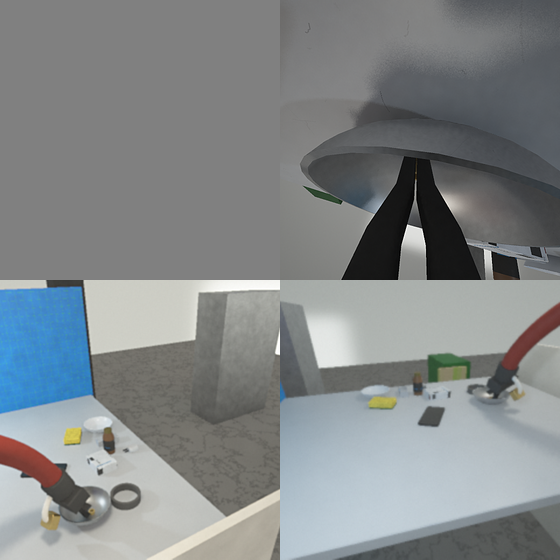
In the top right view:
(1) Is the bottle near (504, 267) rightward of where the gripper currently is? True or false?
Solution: True.
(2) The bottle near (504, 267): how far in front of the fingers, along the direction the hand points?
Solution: About 23 millimeters.
